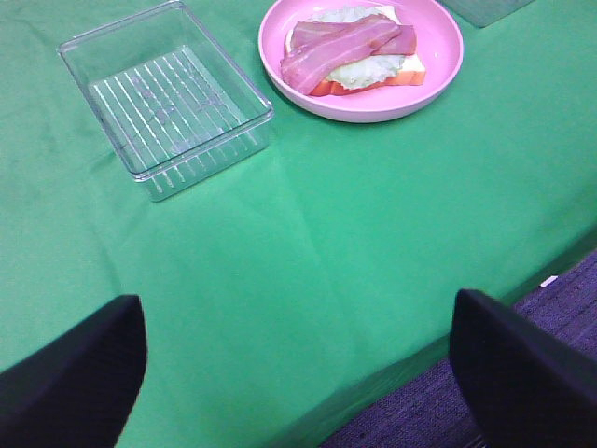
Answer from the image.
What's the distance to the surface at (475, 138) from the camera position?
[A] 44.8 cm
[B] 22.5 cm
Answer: A
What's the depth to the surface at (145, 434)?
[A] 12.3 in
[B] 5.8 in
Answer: A
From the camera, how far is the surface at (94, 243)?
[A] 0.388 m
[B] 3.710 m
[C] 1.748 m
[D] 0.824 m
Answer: A
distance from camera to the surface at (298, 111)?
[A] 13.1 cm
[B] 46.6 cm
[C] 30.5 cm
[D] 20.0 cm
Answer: B
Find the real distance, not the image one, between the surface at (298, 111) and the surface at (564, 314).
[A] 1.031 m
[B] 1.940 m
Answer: A
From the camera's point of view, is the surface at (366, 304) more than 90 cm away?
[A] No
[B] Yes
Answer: A
